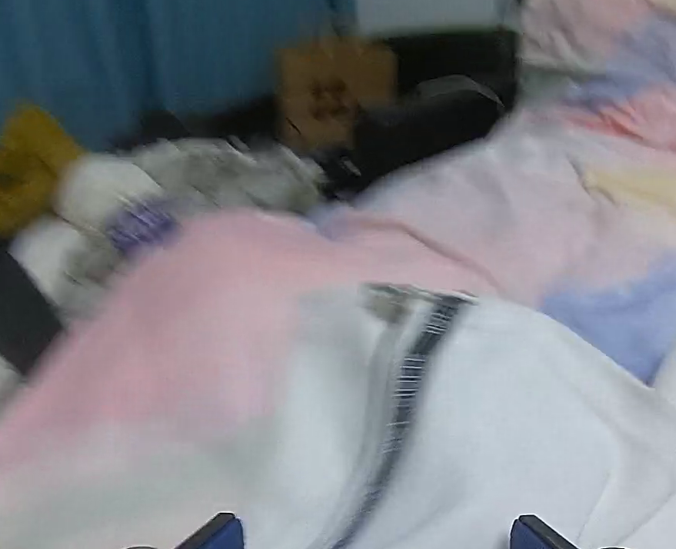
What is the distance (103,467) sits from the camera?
306 millimetres

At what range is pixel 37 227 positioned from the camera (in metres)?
0.89

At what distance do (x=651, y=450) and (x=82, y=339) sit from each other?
41.3 cm

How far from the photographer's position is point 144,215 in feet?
2.97

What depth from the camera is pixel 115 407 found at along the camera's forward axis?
349 mm

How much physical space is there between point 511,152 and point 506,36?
0.85 metres

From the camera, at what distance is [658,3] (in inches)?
31.96

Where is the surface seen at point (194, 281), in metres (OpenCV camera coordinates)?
(-0.107, 0.003, 0.422)

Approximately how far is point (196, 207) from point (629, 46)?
0.80 m

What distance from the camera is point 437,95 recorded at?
110.0 cm

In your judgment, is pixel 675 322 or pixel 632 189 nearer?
pixel 675 322

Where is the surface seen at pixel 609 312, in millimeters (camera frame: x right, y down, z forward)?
(191, 21, 375)

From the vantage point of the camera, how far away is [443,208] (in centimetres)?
51.6

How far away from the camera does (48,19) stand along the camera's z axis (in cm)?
117.9

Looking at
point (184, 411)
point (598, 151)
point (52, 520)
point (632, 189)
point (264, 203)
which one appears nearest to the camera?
point (52, 520)

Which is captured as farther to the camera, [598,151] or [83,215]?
[83,215]

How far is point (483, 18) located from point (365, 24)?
44.9 centimetres
